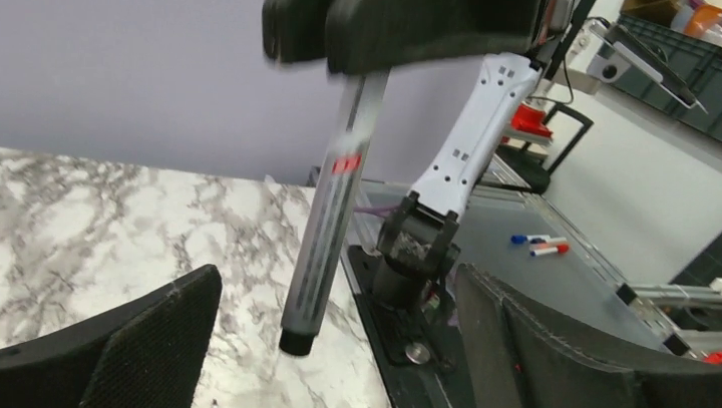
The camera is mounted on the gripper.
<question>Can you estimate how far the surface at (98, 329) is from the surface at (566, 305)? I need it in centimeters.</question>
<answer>71.9 cm</answer>
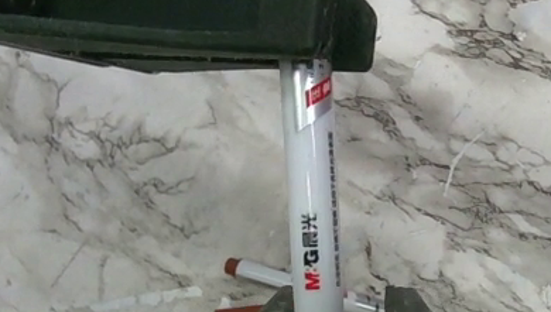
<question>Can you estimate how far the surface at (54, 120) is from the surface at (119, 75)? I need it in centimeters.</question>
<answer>4.8 cm</answer>
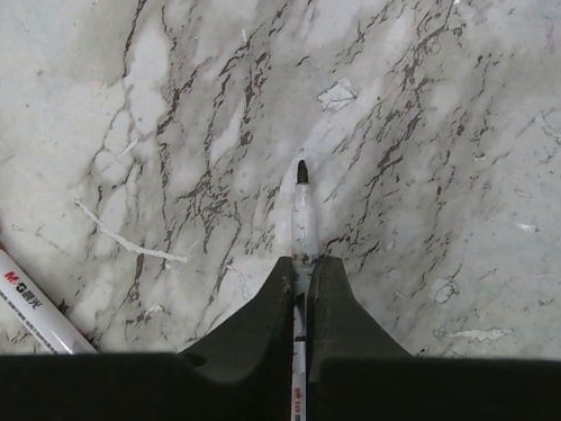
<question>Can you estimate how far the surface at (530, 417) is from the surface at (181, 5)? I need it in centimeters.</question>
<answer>15.8 cm</answer>
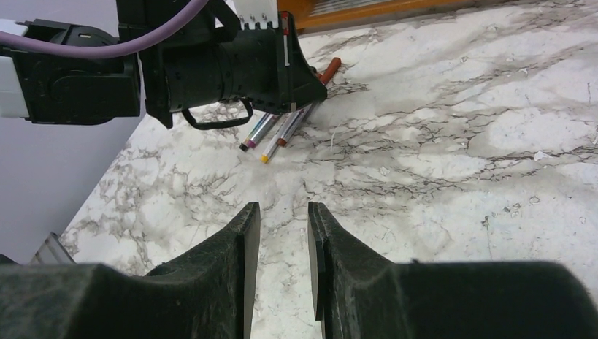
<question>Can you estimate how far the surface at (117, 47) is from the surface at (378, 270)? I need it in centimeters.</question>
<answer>22.9 cm</answer>
